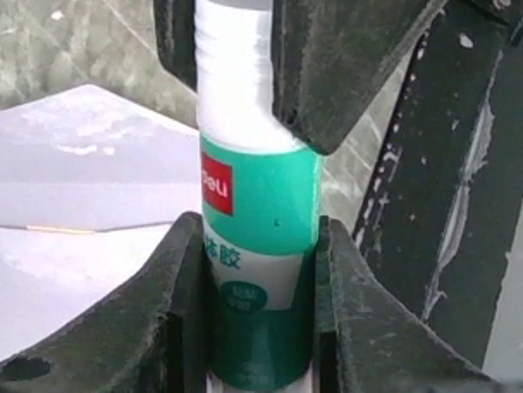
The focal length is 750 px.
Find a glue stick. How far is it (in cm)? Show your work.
Pixel: (258, 164)
Opposite edges: (204, 207), (319, 203)
Apparent size = sqrt((319 - 204)**2 + (207 - 203)**2) = 115 px
True size ~ 1.8 cm
Distance from the camera = focal length * true size / apparent size = 750 * 1.8 / 115 = 11.7 cm
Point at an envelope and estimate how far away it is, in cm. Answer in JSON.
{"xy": [21, 202], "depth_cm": 40.5}
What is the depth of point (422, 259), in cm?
50.1
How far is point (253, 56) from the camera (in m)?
0.10
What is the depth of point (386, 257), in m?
0.49
